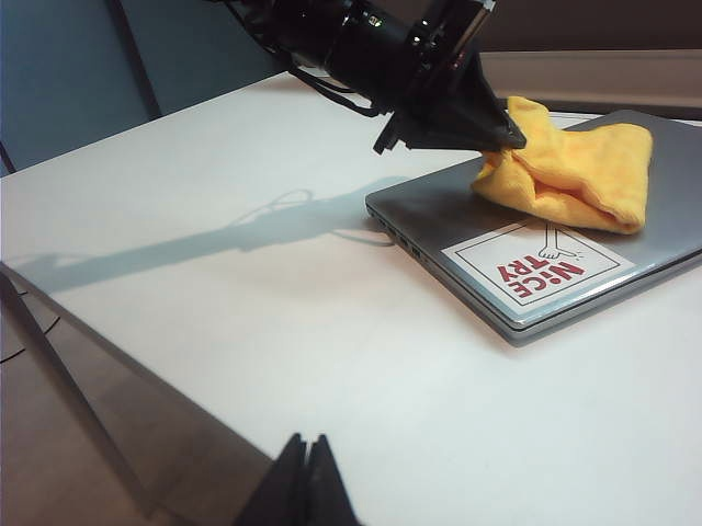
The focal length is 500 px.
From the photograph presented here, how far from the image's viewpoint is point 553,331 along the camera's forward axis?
311 millimetres

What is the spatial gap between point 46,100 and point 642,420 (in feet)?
7.15

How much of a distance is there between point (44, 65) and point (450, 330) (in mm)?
2057

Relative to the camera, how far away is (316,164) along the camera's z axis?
622 mm

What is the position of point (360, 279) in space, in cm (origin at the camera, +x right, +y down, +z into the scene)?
(0.2, 1.5, 39.3)

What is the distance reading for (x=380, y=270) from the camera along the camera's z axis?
40.0cm

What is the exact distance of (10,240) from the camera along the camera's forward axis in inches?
22.67

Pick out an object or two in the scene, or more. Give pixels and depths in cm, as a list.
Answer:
- sticker (538, 266): 33.9 cm

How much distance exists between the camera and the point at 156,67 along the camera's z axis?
2.05 metres

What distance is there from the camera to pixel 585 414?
0.26 meters

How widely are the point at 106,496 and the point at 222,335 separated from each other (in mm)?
1036

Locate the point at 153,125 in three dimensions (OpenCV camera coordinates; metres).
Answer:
(-0.377, -0.251, 0.924)

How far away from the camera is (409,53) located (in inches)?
13.07

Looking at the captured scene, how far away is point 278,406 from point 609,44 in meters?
0.66

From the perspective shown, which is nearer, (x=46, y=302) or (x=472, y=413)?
(x=472, y=413)

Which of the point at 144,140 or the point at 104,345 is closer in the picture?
the point at 104,345

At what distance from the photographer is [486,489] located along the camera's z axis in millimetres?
232

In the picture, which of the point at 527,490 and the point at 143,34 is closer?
the point at 527,490
